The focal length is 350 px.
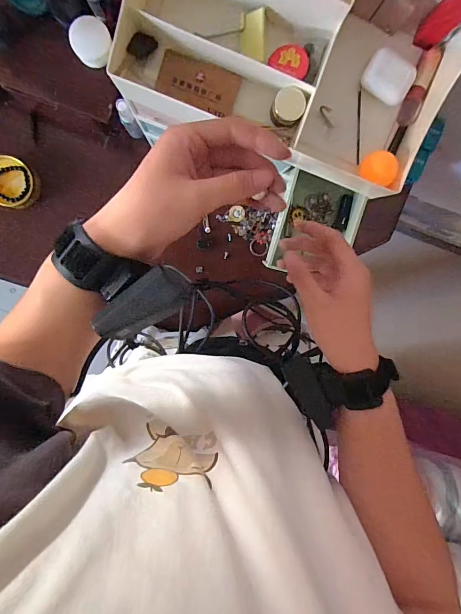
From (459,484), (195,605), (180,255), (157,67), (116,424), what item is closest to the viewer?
(195,605)

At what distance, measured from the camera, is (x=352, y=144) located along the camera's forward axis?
394 mm

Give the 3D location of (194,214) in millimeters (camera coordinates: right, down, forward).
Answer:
(-26, -65, 246)

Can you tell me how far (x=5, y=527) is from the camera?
155mm

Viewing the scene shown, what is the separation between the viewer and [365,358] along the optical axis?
31.6 cm

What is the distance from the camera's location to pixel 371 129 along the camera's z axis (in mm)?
393

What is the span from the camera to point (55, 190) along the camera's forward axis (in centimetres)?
67.2

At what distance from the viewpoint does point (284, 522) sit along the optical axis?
0.238m

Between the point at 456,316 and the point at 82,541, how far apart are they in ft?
6.762

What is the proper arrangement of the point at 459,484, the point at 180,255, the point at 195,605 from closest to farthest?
the point at 195,605
the point at 180,255
the point at 459,484

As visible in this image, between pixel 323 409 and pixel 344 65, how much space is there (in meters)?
0.365

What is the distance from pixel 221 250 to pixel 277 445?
1.403ft

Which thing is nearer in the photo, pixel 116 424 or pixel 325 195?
pixel 116 424

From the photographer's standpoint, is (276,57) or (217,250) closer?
(276,57)

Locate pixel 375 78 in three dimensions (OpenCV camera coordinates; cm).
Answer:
(15.1, -23.9, 36.4)

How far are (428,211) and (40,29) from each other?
1021 mm

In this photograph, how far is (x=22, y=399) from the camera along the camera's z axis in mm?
276

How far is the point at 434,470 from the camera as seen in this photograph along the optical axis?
0.930 metres

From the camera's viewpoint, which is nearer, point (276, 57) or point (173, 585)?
point (173, 585)

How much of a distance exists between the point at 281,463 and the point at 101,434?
0.510 feet

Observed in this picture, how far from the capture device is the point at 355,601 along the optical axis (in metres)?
0.204

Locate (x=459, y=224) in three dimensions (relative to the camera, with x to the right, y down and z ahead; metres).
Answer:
(0.689, -0.249, 1.051)

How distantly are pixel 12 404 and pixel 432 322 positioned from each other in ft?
6.807
